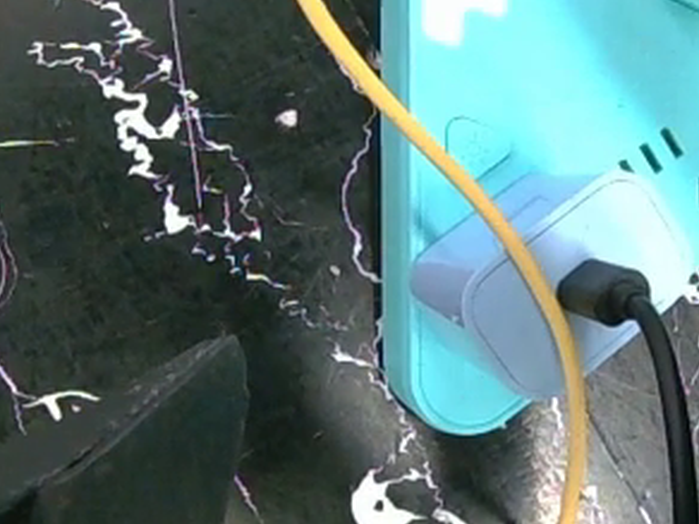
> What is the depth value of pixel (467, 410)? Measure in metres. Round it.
Somewhere near 0.20 m.
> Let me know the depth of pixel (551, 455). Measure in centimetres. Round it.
I'd say 23 cm.
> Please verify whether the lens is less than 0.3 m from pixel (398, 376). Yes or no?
yes
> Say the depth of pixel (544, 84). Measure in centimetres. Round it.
I'd say 20 cm.
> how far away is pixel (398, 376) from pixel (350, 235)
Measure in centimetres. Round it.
The distance is about 4 cm.
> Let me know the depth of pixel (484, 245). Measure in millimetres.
About 171 mm from the camera.
